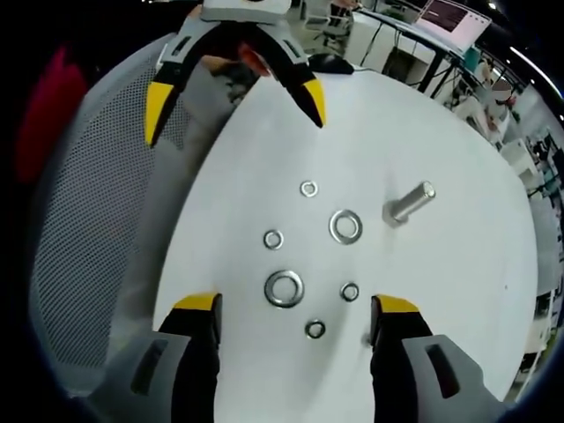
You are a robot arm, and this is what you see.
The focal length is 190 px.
Operator: Ignore everything else; how wide is the washer near column 277, row 301?
1. 2 cm 2. 4 cm
Robot: 2. 4 cm
Operator: How far is the dark mouse from me, looking through this camera?
1. 28 cm 2. 16 cm
Robot: 1. 28 cm
Operator: In this picture, how far from the camera is the washer near column 277, row 301?
1. 16 cm 2. 31 cm
Robot: 1. 16 cm
